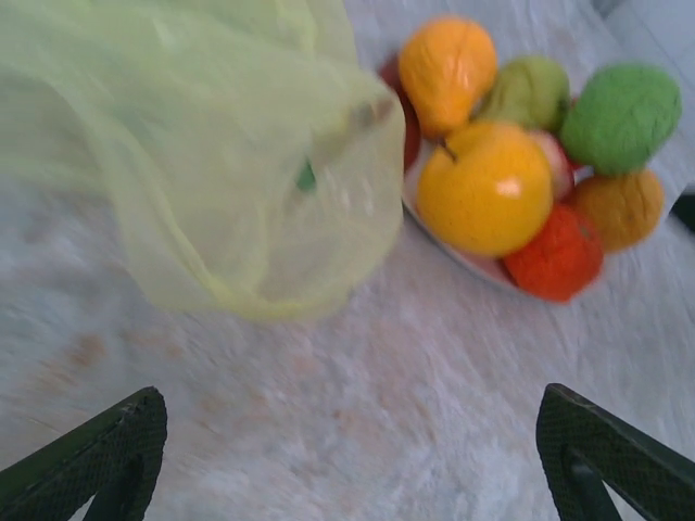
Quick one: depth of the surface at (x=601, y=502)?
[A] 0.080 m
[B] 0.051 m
A
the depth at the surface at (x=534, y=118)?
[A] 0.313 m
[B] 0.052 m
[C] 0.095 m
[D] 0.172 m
A
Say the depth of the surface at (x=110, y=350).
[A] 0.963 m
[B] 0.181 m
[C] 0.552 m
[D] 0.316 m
B
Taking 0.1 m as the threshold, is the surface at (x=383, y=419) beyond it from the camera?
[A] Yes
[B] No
A
